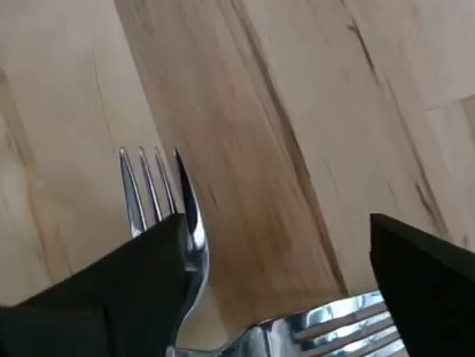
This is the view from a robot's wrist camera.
Input: From fingertips to the fork at (337,335), what's the distance?
[A] 2.0 inches [B] 1.4 inches [C] 2.8 inches
Output: [A] 2.0 inches
